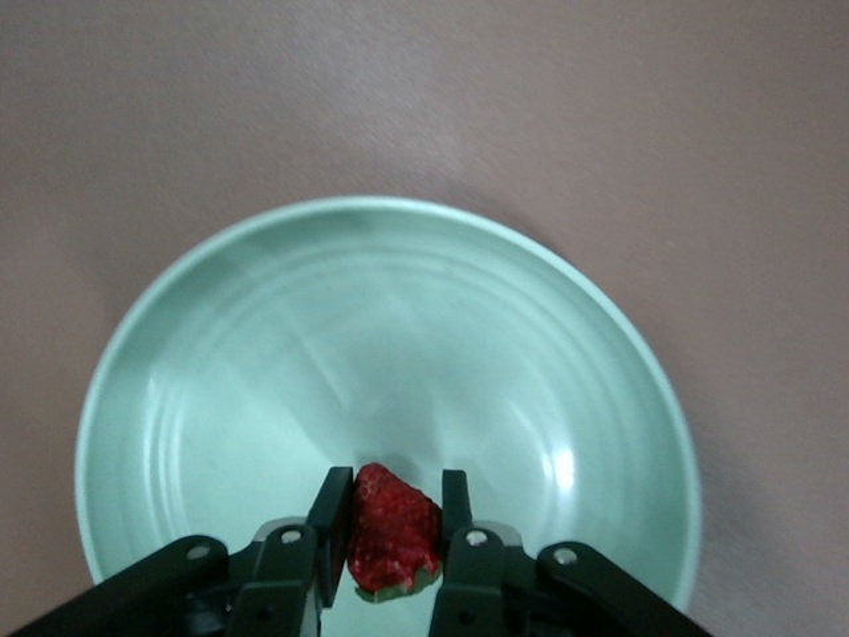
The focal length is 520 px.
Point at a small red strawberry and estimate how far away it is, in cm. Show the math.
Position in the image: (391, 542)
Endpoints: (391, 598), (403, 481)
Apparent span = √((403 - 391)² + (598 - 481)²) = 118 px
Real span ≈ 3.0 cm
Distance = focal length × real span / apparent span = 520 × 3.0 / 118 = 13.2 cm
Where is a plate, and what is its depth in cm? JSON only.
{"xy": [159, 345], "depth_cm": 17.2}
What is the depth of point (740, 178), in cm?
16.7
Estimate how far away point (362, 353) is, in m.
0.180
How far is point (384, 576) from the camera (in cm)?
13.3
